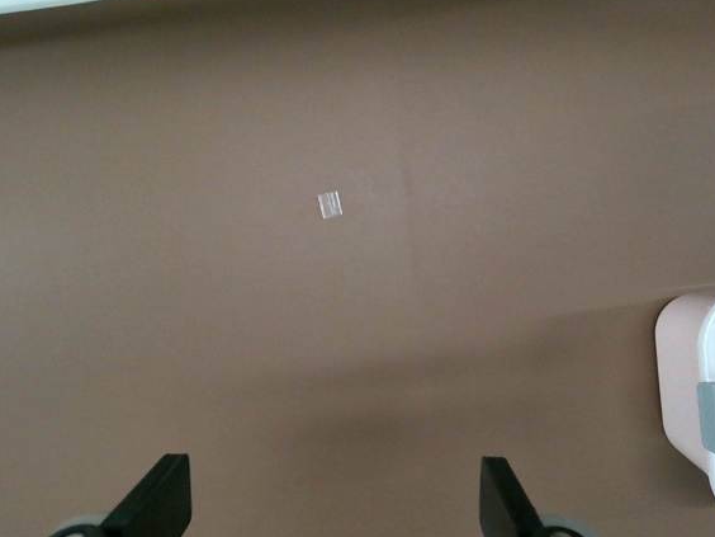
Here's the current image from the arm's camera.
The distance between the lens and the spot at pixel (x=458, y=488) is 0.59 meters.
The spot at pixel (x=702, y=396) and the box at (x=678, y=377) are 0.06 meters apart.
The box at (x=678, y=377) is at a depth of 0.51 meters.
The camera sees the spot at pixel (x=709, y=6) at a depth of 0.55 meters.
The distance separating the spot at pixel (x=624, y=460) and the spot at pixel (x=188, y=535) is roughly 0.55 meters.
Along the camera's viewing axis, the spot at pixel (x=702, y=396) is 0.44 meters out.
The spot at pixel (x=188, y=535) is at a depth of 0.61 meters.
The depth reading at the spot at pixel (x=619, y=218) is 0.57 meters.
